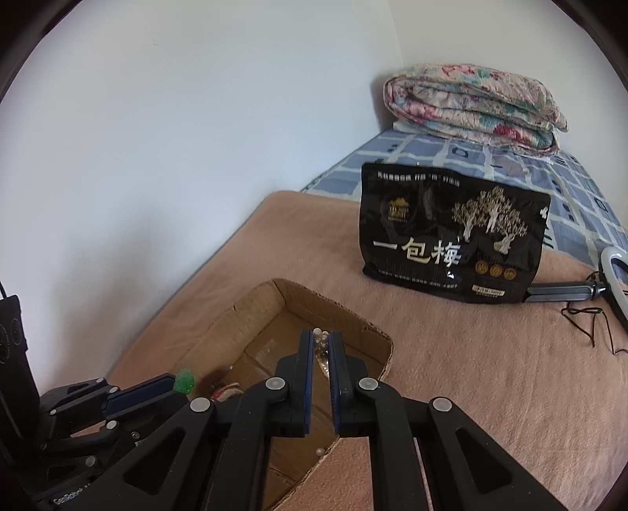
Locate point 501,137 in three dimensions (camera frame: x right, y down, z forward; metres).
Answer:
(0.684, -0.498, 0.586)

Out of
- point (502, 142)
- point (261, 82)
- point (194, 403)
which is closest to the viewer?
point (194, 403)

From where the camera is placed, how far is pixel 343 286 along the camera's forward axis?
1.080 feet

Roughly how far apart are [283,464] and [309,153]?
2.151 feet

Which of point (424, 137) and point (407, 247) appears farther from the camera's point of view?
point (424, 137)

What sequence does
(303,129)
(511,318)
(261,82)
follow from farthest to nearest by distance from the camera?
(303,129) → (261,82) → (511,318)

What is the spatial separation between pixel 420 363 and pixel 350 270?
0.17 metres

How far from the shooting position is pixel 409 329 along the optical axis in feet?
0.86

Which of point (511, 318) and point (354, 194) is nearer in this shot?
point (511, 318)

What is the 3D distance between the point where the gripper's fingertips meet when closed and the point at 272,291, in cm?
16.9

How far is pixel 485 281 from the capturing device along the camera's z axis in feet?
0.80

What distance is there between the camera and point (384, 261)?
29.8 cm

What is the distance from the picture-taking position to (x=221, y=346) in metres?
0.26

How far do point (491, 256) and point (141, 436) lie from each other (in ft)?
1.14

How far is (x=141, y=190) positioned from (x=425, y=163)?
2.235ft

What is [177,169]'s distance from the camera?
1.127 ft

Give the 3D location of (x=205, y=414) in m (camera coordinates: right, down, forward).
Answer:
(-0.035, 0.045, 0.061)

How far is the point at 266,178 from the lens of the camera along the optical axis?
51.1 cm

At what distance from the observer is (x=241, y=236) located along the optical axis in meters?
0.46

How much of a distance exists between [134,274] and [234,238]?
0.698 ft

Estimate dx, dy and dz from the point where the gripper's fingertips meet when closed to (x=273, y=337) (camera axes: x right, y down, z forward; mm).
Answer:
(-53, 42, 159)

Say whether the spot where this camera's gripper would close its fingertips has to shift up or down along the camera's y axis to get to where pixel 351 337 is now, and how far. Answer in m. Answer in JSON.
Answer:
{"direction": "down", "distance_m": 0.031}

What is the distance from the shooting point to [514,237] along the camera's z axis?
20.4cm

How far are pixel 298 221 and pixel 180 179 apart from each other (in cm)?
23.8

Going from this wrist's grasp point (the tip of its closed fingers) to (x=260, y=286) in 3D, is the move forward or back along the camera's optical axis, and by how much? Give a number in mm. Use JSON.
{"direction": "forward", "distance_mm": 147}

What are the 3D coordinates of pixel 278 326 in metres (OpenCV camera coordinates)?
(-0.046, 0.067, 0.298)
